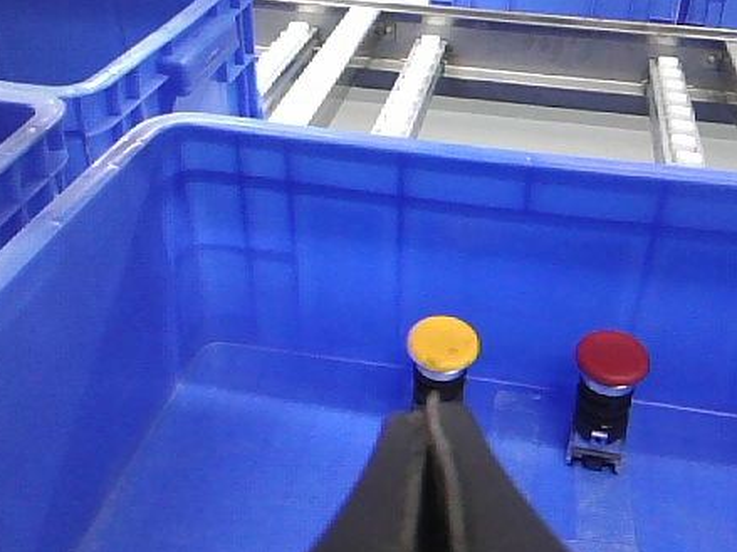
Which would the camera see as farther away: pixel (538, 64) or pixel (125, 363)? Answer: pixel (538, 64)
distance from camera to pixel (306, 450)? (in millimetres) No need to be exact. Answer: 466 millimetres
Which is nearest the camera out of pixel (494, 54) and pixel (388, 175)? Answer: pixel (388, 175)
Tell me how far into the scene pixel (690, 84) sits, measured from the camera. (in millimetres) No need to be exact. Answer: 973 millimetres
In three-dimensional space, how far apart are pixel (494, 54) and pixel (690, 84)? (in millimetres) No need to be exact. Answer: 242 millimetres
